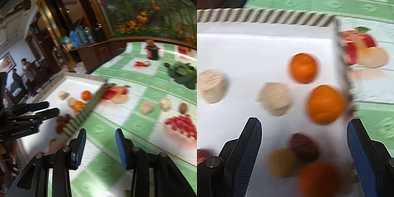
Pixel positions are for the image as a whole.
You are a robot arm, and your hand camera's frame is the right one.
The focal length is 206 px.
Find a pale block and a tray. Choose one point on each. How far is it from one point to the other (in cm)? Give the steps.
Pale block: at (274, 99), depth ~ 18.1 cm
Tray: at (247, 15), depth ~ 23.2 cm
Offset across the image ~ 10.1 cm
Depth offset = 23.2 - 18.1 = 5.1 cm
Straight-line distance = sqrt(offset across the image**2 + depth offset**2) = sqrt(10.1**2 + 5.1**2) = 11.3 cm
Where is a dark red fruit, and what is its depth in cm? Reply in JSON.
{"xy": [304, 146], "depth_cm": 15.8}
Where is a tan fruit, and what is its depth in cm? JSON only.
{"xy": [283, 161], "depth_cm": 14.7}
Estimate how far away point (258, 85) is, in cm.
20.7
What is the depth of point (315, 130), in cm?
18.1
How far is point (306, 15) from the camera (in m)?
0.234
